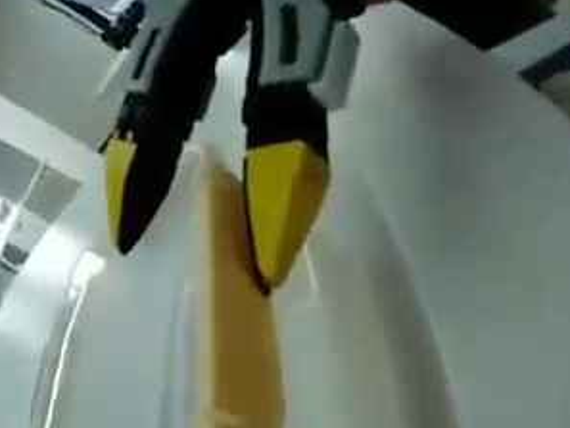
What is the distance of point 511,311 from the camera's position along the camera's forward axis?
0.426ft

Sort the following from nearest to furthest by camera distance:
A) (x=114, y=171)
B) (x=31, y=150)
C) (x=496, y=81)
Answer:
1. (x=114, y=171)
2. (x=496, y=81)
3. (x=31, y=150)

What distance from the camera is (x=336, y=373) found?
166mm

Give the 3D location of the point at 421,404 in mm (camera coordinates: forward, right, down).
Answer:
(134, 54, 67)

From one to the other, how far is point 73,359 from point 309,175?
37.4 cm

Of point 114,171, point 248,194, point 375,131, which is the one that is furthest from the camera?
point 375,131

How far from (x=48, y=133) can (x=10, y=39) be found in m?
1.386

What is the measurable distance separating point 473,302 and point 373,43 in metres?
0.227

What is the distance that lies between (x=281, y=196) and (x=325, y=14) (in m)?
0.066

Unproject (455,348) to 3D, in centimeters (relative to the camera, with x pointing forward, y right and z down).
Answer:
(13.7, 6.7, 4.7)

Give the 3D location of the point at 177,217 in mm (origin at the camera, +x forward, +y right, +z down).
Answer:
(367, -99, 2)

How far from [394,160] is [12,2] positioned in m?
5.249

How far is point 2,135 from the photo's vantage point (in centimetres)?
355.2

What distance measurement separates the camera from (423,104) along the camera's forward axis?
0.223m

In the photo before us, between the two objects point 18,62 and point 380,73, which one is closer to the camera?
point 380,73

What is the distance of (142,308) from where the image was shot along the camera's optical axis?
320mm

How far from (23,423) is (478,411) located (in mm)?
532

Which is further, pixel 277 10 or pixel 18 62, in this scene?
pixel 18 62

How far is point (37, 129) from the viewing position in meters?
3.991

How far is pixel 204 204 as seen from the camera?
0.149m

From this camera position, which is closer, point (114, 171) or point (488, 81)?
point (114, 171)

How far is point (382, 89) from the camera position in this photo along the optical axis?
257mm

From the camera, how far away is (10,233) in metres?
2.573
